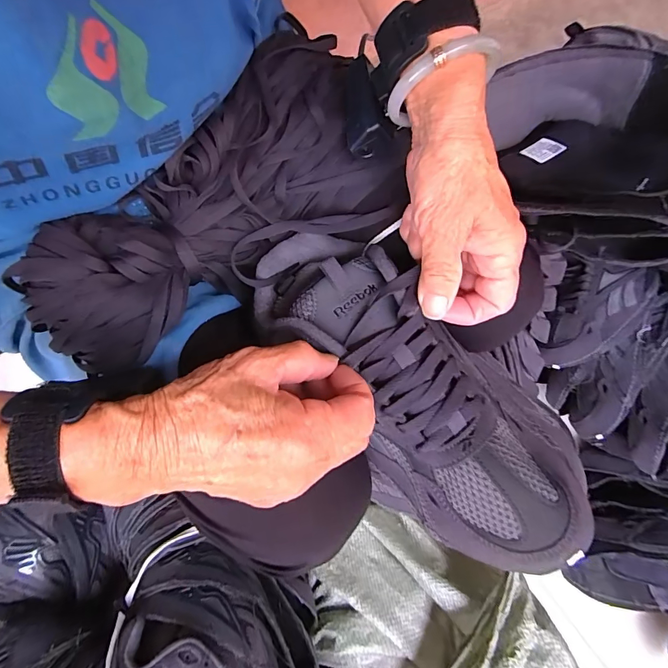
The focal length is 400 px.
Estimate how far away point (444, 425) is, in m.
0.225
